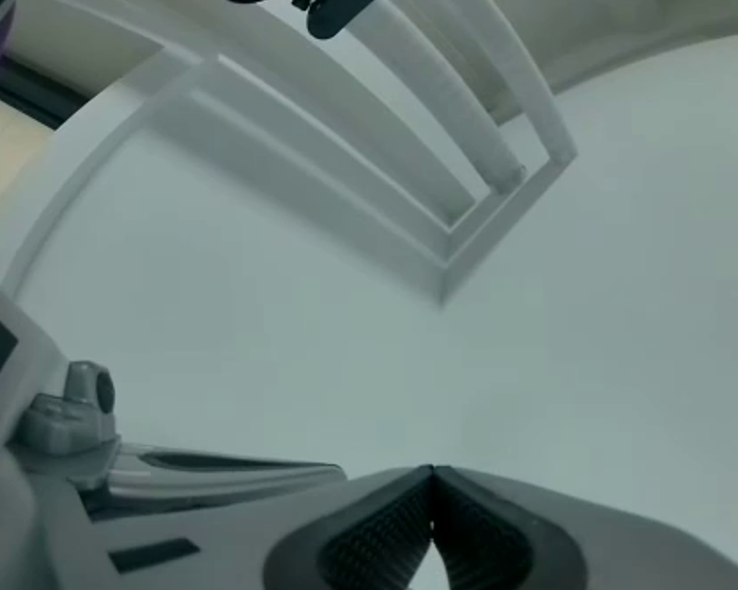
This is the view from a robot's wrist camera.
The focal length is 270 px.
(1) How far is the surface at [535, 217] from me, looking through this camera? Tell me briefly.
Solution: It's about 709 millimetres away.
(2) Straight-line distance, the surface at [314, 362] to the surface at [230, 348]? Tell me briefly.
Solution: Approximately 173 millimetres.
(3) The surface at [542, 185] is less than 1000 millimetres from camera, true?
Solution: Yes.
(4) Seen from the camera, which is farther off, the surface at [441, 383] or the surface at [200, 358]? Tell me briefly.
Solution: The surface at [441, 383].
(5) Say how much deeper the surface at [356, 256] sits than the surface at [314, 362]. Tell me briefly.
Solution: Looks like 160 millimetres.
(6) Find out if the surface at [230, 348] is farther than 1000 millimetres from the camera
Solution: No.
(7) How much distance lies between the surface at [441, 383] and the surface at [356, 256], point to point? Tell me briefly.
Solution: Around 435 millimetres, point to point.
